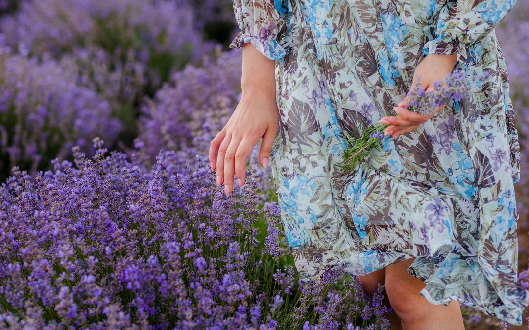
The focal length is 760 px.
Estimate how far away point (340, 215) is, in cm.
118.2
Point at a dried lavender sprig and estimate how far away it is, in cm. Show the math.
Location: (415, 105)
Opposite edges: (337, 165), (465, 75)
Span in pixels = sqrt((465 - 337)**2 + (165 - 75)**2) = 156 px
True span ~ 21.3 cm
Depth = focal length * true span / span in pixels = 760 * 21.3 / 156 = 103.8 cm
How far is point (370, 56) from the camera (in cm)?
112.9
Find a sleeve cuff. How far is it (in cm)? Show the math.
Location: (262, 42)
Opposite edges: (235, 36), (289, 48)
Span in pixels = sqrt((289 - 235)**2 + (48 - 36)**2) = 55 px
True span ~ 8.8 cm
Depth = focal length * true span / span in pixels = 760 * 8.8 / 55 = 121.6 cm
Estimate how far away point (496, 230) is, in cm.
107.0
